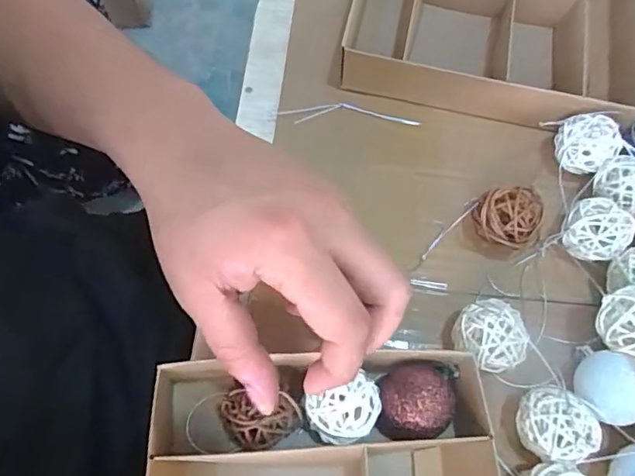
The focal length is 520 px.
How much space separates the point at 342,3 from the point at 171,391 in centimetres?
33.7

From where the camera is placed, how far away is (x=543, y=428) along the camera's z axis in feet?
0.86

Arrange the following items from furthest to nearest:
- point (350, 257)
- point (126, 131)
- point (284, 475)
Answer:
1. point (284, 475)
2. point (126, 131)
3. point (350, 257)

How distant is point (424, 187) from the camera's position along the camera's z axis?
1.170 ft

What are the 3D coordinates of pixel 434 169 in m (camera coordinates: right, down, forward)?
(0.082, -0.048, 0.363)

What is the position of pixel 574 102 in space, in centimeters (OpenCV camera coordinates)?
(17.0, -9.0, 34.2)

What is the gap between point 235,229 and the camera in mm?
209

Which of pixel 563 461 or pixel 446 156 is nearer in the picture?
pixel 563 461

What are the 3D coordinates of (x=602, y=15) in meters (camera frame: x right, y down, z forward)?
(0.250, -0.195, 0.453)

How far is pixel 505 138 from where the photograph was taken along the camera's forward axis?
371 mm

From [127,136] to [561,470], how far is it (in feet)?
0.87

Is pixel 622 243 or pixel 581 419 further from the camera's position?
pixel 622 243

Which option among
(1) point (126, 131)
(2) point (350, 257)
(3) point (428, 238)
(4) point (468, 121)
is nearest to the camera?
(2) point (350, 257)

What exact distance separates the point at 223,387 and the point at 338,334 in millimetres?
121

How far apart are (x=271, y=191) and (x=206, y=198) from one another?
27 millimetres

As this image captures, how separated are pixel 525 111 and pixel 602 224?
10.1cm

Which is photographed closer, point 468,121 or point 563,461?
point 563,461

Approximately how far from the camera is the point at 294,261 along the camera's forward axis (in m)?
0.20

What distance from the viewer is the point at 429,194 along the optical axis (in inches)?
13.95

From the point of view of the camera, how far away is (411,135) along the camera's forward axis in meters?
0.38

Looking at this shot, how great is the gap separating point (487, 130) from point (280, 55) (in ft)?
0.55

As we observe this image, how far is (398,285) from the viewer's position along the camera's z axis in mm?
221

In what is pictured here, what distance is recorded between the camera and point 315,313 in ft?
0.67
